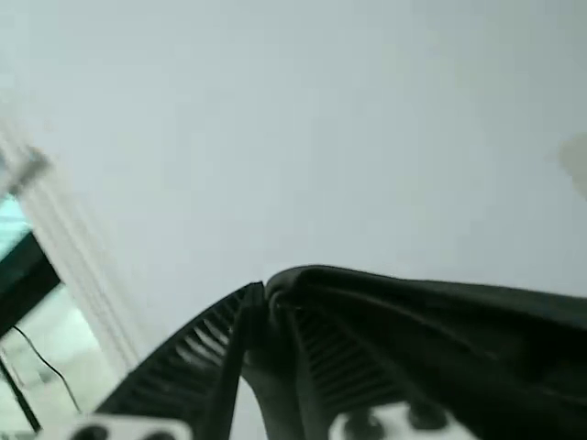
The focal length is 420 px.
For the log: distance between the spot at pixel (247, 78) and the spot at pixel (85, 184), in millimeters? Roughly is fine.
262
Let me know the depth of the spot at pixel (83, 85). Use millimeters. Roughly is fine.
570
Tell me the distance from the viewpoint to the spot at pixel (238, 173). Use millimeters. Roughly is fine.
498
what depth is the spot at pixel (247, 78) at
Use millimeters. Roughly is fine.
499
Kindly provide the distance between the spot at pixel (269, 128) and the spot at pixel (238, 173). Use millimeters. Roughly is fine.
64
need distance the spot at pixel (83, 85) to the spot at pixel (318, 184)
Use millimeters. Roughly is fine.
358
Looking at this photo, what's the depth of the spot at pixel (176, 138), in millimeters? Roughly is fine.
525
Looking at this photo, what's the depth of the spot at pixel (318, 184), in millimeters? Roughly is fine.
467
